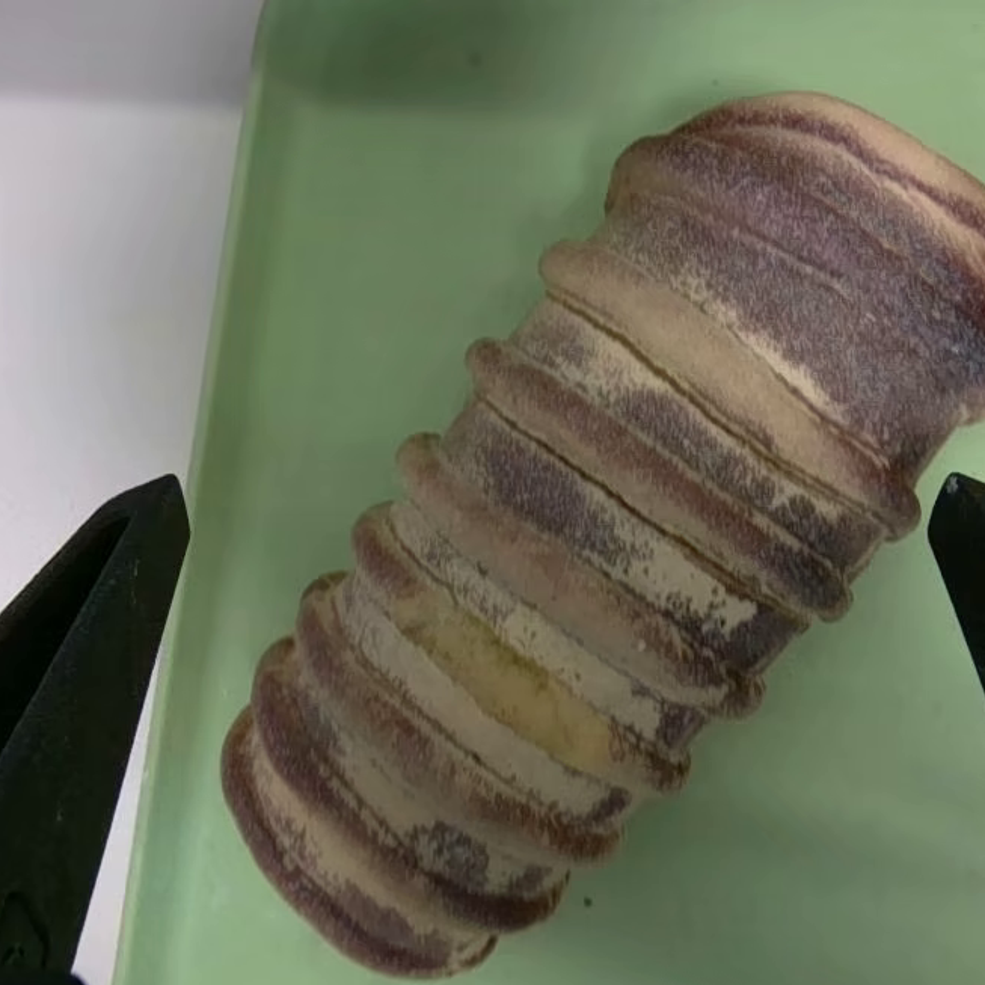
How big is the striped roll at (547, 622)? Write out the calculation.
Real size ≈ 14.9 cm
Opposite edges: (310, 926), (922, 144)
Size in the image = √((922 - 310)² + (926 - 144)²) = 993 px
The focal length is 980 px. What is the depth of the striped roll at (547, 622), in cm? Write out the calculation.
Distance = focal length × real size / size in the image = 980 × 14.9 / 993 = 14.7 cm
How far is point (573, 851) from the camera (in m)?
0.15
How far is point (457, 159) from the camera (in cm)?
18.7
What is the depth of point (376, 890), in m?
0.15
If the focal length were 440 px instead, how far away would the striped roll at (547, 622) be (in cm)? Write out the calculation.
Distance = focal length × real size / size in the image = 440 × 14.9 / 993 = 6.6 cm
